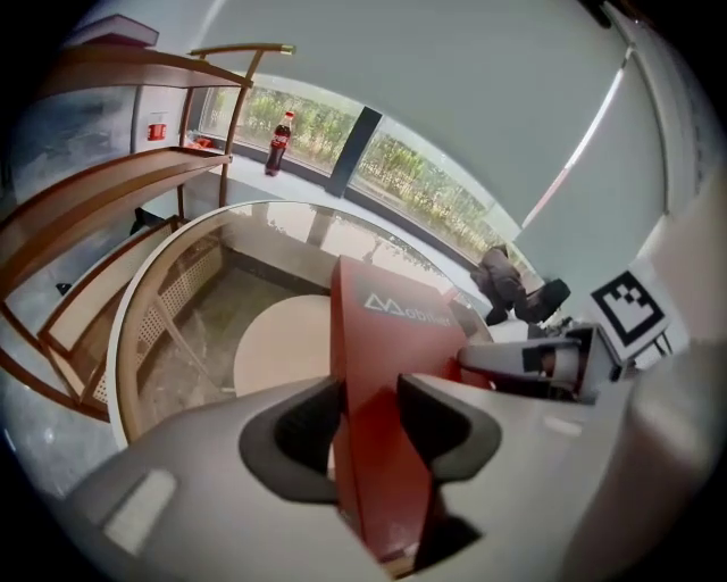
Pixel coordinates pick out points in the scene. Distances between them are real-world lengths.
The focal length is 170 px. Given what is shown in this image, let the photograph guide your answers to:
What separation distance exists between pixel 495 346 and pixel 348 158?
2.341 ft

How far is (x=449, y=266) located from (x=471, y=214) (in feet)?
1.12

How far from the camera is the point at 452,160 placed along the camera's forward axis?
1.654 feet

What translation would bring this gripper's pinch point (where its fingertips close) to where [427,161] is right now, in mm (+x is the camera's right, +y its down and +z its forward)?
(262, -638, 535)

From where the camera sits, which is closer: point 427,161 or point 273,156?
point 273,156

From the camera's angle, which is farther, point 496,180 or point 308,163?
point 308,163

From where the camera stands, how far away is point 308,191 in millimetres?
563

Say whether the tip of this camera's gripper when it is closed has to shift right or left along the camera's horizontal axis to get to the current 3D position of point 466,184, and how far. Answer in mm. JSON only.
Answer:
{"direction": "right", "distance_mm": 475}

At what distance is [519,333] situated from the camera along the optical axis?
2.117ft

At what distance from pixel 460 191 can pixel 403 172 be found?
30.2 cm

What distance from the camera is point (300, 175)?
0.63 meters

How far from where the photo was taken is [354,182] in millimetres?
716

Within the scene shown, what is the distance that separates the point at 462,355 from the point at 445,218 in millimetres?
885

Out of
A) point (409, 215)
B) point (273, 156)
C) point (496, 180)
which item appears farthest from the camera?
point (409, 215)

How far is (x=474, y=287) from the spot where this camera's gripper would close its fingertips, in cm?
82.2

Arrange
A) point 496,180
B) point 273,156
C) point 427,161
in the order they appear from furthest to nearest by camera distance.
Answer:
point 427,161
point 496,180
point 273,156

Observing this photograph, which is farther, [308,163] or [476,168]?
[308,163]

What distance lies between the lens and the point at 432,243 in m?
0.83

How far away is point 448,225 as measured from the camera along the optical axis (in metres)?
0.85

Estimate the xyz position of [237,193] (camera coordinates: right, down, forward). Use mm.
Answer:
(-407, -305, 417)

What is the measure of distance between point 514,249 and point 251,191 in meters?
1.31

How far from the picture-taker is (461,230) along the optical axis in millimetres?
859

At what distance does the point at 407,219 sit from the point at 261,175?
633 millimetres

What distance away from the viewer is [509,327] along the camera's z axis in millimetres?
674

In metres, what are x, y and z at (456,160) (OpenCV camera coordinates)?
(0.324, -0.480, 0.500)

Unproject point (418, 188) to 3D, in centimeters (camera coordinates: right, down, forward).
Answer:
(24.5, -49.9, 73.9)
